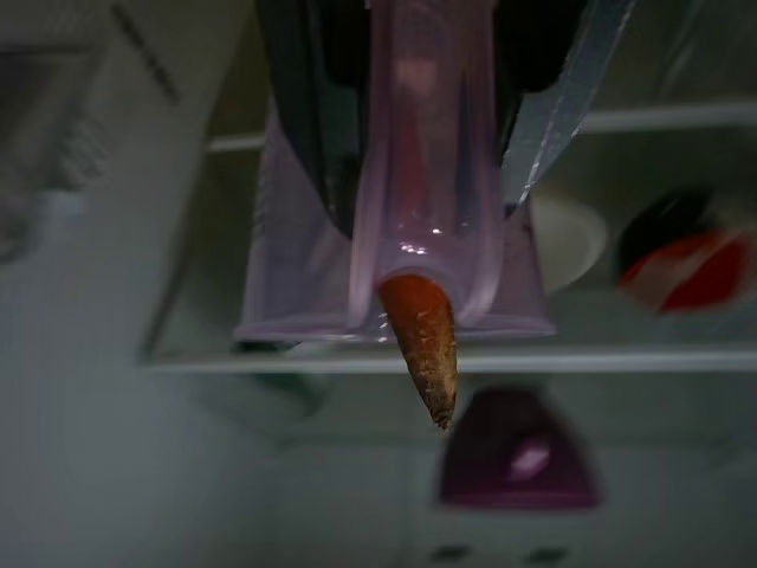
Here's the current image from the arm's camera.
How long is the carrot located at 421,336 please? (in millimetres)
22 mm

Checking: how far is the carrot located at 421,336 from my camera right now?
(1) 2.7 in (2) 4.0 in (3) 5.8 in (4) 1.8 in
(1) 2.7 in

